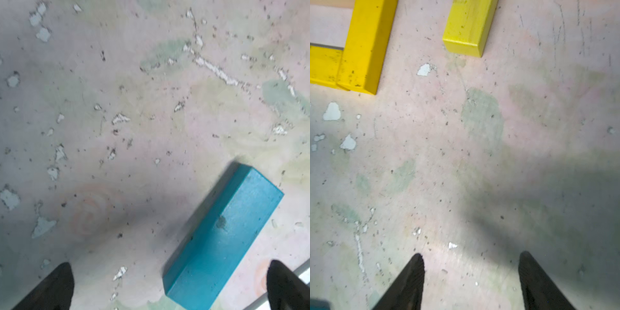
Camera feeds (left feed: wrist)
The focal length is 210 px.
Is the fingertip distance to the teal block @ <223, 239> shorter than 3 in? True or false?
True.
